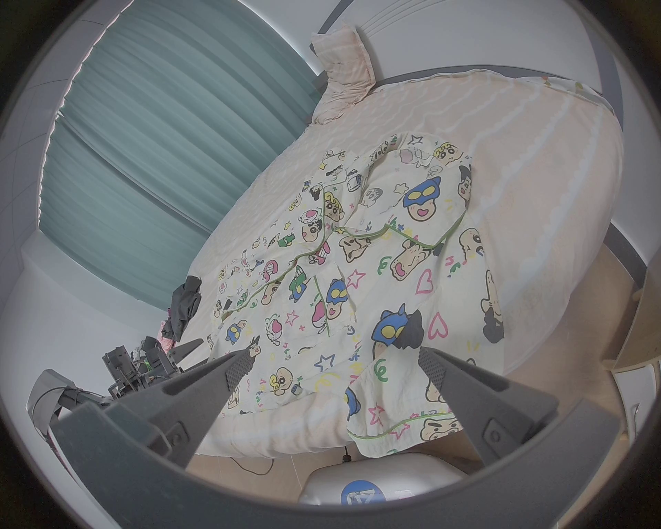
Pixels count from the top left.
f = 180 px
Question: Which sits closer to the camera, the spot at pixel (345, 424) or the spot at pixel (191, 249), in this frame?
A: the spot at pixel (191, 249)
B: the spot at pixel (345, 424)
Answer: B

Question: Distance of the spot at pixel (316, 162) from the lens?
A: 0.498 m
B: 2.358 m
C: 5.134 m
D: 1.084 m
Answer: A

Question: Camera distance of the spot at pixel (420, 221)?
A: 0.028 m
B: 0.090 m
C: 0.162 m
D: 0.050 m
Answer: C

